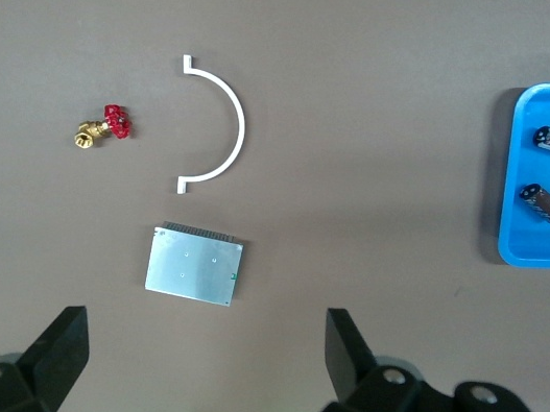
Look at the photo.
the grey metal box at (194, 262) lateral side relative to the gripper = left
approach-axis distance from the jaw tips to the grey metal box (m) = 0.422
